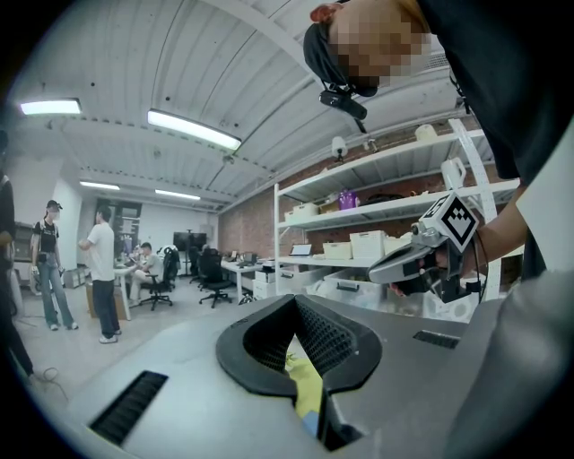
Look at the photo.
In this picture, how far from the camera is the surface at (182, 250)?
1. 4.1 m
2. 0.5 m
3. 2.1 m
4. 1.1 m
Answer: 1. 4.1 m
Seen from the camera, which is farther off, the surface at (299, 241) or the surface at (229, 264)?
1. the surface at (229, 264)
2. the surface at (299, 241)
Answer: 1. the surface at (229, 264)
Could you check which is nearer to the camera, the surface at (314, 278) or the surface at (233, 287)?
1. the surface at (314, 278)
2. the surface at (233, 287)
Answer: 1. the surface at (314, 278)
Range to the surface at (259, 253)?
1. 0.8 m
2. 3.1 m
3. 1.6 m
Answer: 2. 3.1 m
